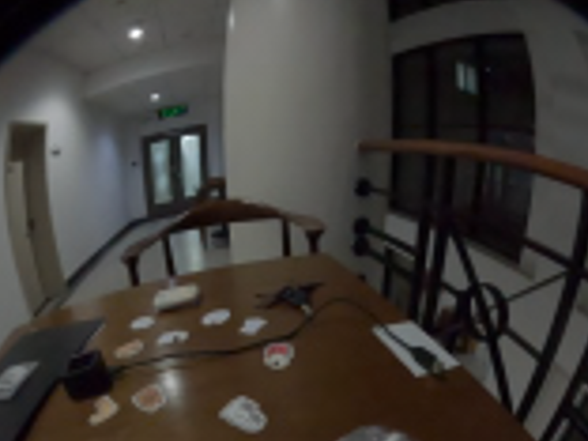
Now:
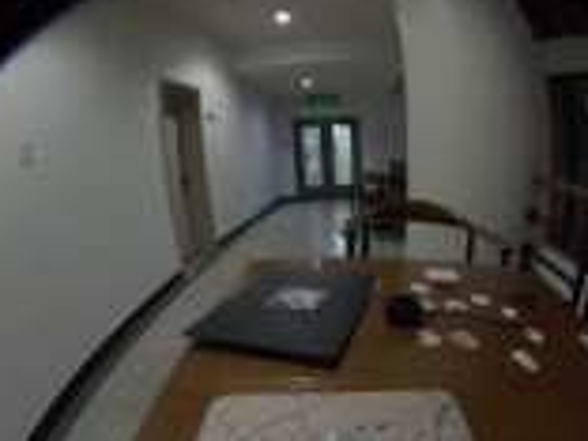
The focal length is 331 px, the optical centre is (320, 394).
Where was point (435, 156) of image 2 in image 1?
[249, 147]
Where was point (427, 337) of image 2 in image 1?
[101, 410]
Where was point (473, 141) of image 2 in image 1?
[288, 121]
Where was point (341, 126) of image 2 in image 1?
[189, 136]
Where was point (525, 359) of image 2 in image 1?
[235, 413]
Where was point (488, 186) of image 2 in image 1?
[307, 167]
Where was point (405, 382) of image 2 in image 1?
out of view
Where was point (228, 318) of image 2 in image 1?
out of view
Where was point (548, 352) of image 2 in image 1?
[290, 384]
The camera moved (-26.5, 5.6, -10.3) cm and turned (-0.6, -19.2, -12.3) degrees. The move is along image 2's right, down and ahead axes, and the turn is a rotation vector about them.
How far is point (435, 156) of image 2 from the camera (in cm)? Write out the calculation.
Match in image 1: (249, 147)
Lens distortion: too large to triangulate
Depth by eye ≈ 127.1 cm
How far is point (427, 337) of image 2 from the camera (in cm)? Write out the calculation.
Match in image 1: (101, 410)
Lens distortion: too large to triangulate
Depth by eye ≈ 44.1 cm
